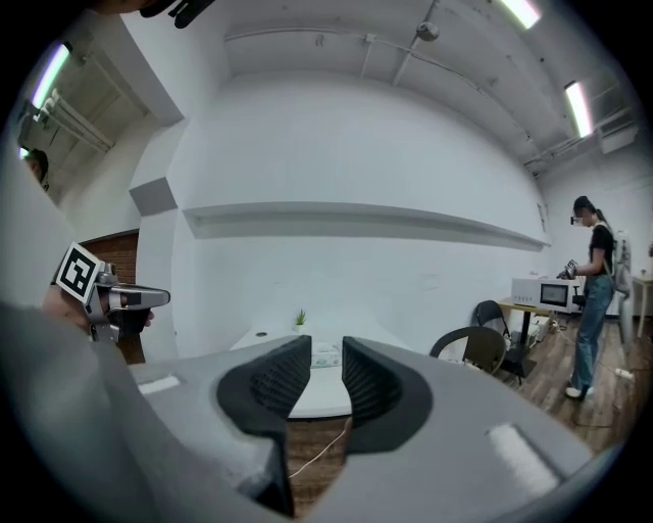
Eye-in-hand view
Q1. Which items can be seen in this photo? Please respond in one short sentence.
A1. A small plant on a white surface, dark chairs, a white boxy appliance, ceiling lights and a standing person are in view.

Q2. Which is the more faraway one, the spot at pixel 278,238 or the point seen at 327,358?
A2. spot at pixel 278,238

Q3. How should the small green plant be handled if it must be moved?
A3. Gently, by its base, kept upright

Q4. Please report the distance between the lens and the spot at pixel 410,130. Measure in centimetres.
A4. 97.4

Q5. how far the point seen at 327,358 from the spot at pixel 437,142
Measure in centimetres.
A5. 180.0

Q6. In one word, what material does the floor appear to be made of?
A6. Wood

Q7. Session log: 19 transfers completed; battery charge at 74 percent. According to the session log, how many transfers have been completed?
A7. 19 transfers

